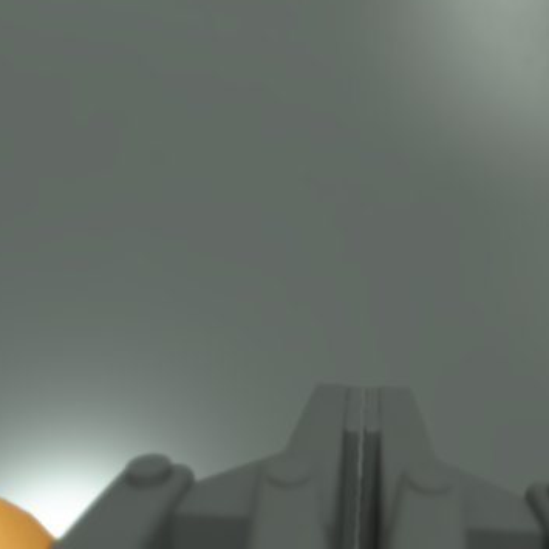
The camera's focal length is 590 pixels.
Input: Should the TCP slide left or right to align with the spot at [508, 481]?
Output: right
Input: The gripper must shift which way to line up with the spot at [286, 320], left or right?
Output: left
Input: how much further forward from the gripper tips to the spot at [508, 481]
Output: 2.7 centimetres
